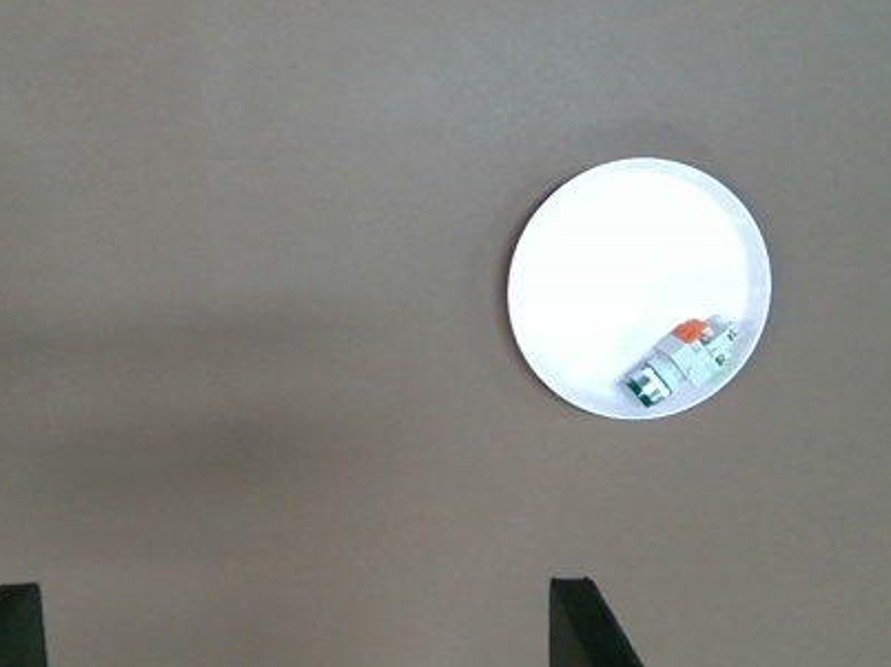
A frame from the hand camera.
For my lab report, what is the width of the white plate at (641, 247)?
About 184 mm
